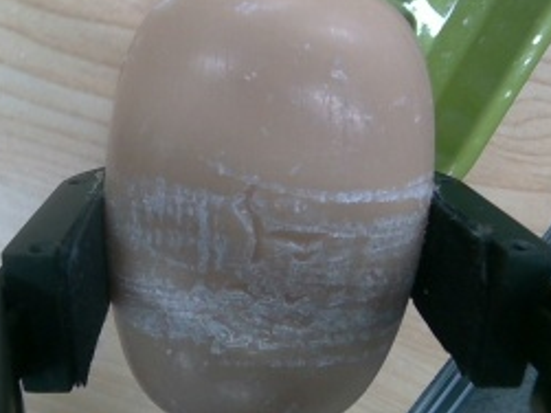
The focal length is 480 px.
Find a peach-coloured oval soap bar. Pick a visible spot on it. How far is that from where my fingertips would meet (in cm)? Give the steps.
Where the fingertips would meet: at (267, 214), depth ≈ 11.2 cm
Peach-coloured oval soap bar: at (266, 181), depth ≈ 5.9 cm
Ahead = object depth − fingertip depth = 5.9 − 11.2 = -5.3 cm
Right of the fingertips ≈ -0.4 cm
Down from the fingertips ≈ -0.7 cm
Distance = √(ahead² + right² + down²) = √((-5.3)² + (-0.4)² + (-0.7)²) = 5.4 cm
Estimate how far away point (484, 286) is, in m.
0.068
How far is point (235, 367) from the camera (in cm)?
7.0
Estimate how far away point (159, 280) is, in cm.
6.8
